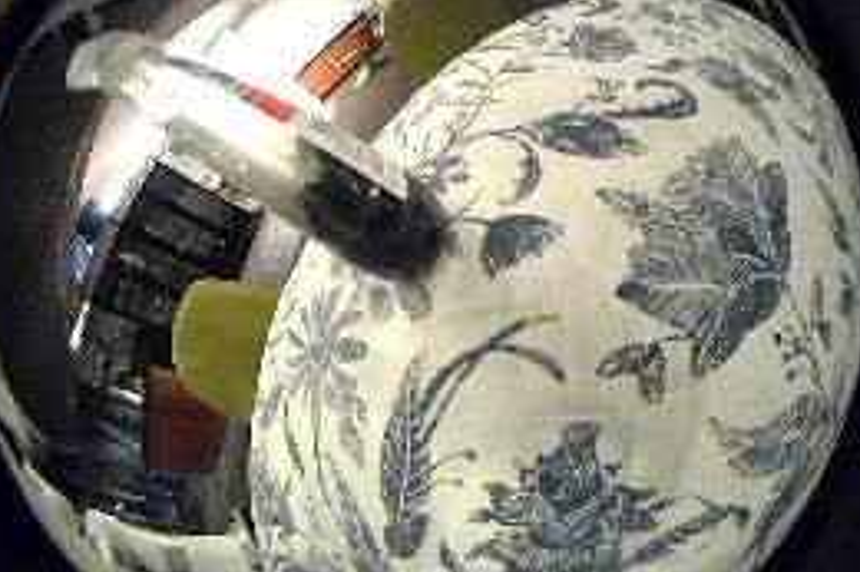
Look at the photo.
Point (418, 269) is zero centimetres above the work surface.
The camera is eleven centimetres above the work surface.
